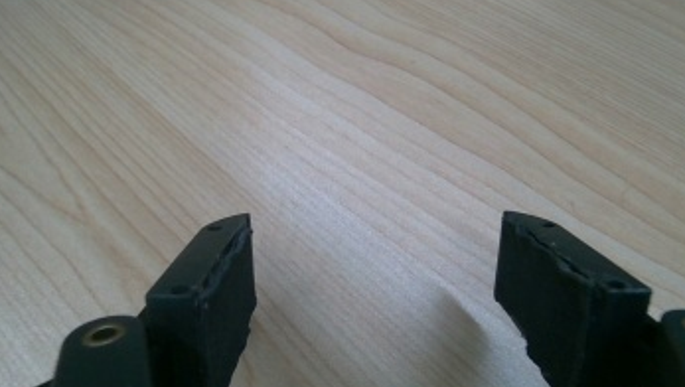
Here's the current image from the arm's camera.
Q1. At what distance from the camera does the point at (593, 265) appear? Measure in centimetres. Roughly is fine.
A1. It's about 7 centimetres away.

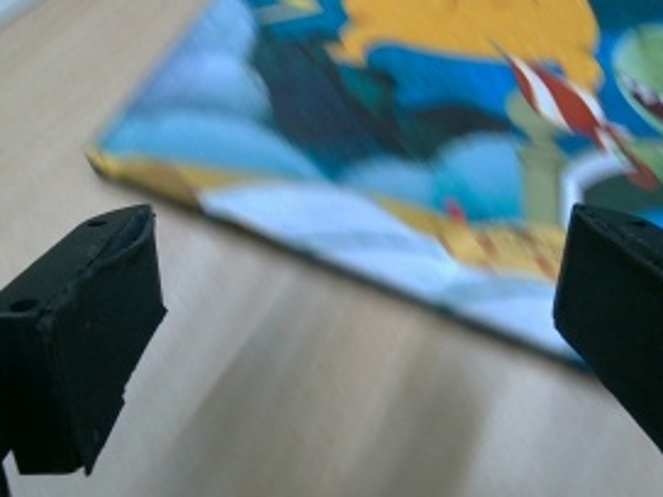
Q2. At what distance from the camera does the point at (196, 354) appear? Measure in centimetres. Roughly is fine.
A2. It's about 13 centimetres away.

